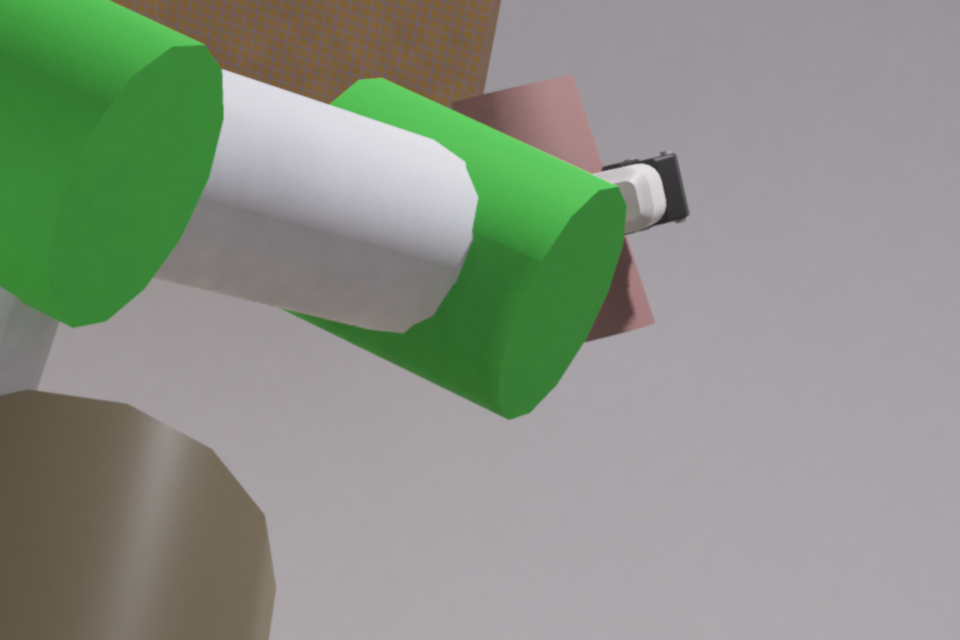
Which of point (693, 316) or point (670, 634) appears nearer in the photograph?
point (670, 634)

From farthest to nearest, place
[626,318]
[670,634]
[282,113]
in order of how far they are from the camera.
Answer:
[670,634] → [626,318] → [282,113]

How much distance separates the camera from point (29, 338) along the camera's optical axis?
92.2cm

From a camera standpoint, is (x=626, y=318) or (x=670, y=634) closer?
(x=626, y=318)

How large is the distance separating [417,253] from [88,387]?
1.904 metres

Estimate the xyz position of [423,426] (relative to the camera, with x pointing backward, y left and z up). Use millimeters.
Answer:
(-2950, 50, -94)

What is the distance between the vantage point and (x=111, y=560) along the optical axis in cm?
50.6

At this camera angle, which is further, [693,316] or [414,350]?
[693,316]

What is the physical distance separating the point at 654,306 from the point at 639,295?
1.778m

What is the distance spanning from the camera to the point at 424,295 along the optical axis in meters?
1.063

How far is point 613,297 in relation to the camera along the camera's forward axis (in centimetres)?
135.3

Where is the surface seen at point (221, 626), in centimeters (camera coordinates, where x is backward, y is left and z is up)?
(-51.7, 4.0, -4.7)

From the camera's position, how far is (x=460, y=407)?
2979 mm

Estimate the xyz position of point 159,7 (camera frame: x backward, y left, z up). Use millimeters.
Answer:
(-3040, 291, 284)

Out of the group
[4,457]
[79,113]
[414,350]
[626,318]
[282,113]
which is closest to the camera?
[4,457]

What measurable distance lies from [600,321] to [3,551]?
85.5 cm

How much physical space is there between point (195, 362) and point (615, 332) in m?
1.650

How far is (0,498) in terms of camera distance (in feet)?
1.678

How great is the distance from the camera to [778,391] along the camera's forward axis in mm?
3068

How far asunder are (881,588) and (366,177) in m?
1.913

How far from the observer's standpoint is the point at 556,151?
4.436 ft

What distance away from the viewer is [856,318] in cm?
317.6

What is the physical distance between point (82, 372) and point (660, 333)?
54.6cm
